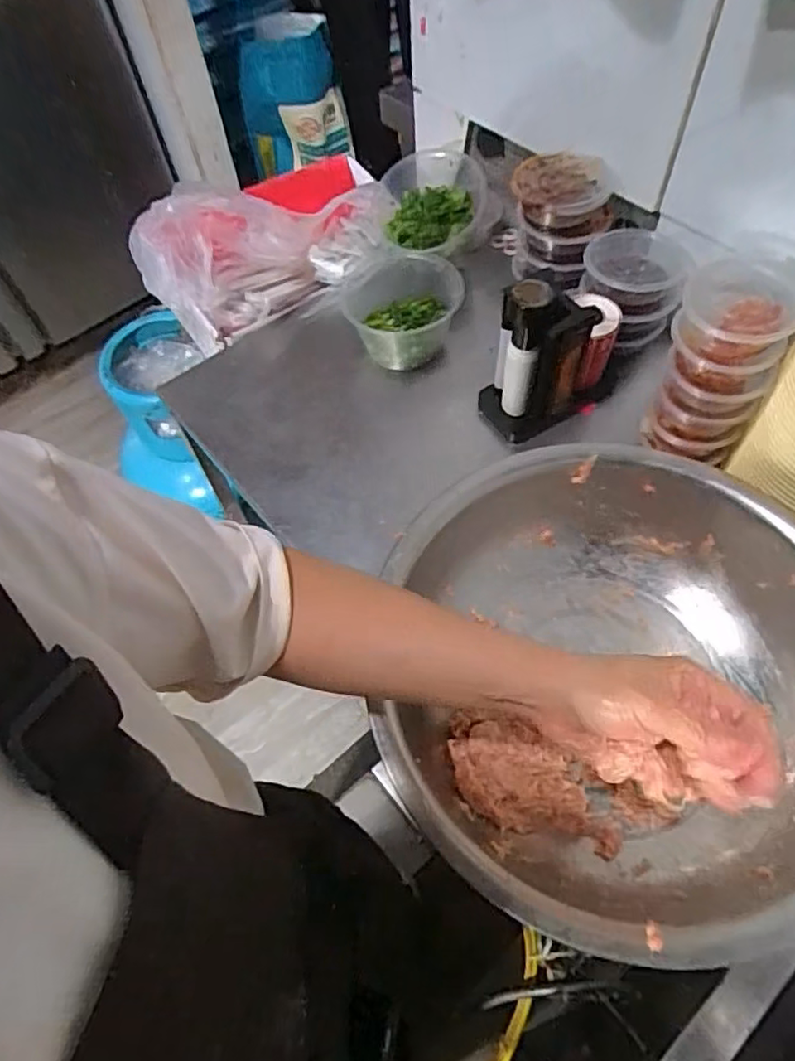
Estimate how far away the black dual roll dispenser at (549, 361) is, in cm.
65.3
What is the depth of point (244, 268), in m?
0.785
